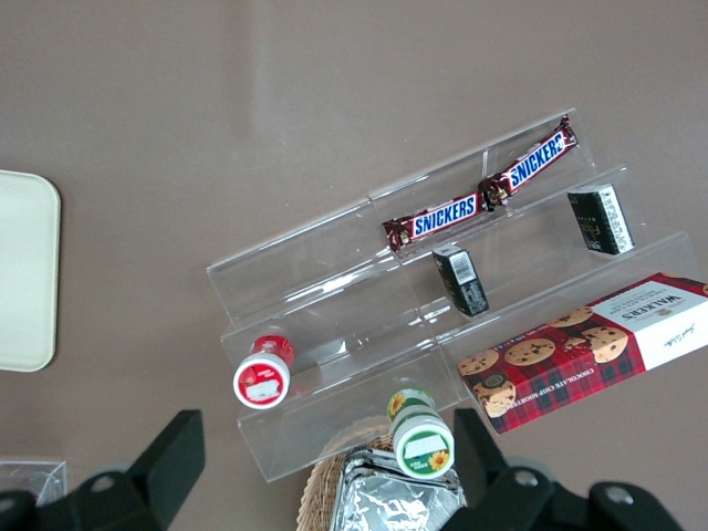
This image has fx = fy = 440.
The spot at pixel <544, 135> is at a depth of 58 centimeters.
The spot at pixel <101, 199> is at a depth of 56 centimeters.
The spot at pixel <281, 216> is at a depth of 57 centimeters.
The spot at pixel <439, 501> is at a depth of 54 centimeters.
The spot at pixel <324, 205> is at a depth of 57 centimeters.
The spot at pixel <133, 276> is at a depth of 57 centimeters.
